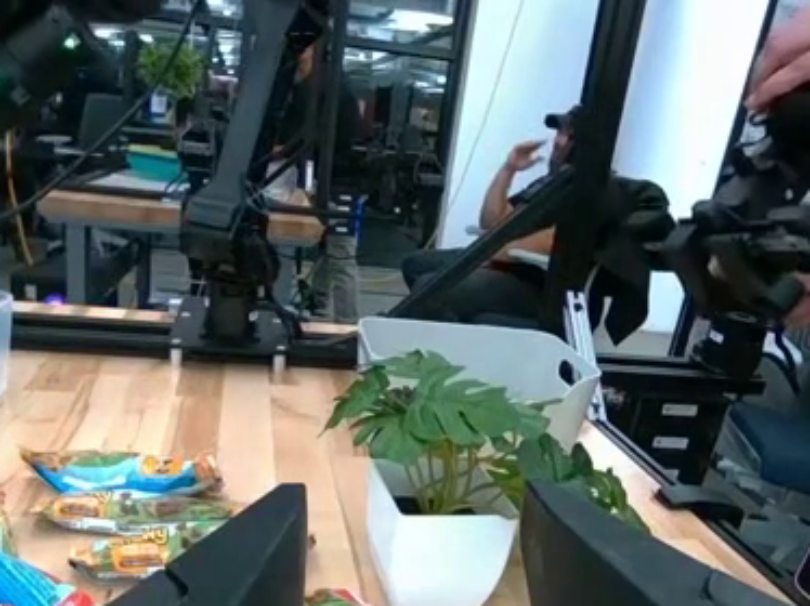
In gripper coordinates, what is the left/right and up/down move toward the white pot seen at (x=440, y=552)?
Move 3.4 cm right and 15.0 cm down.

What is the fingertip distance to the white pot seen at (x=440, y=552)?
I'd put it at 27.1 cm.

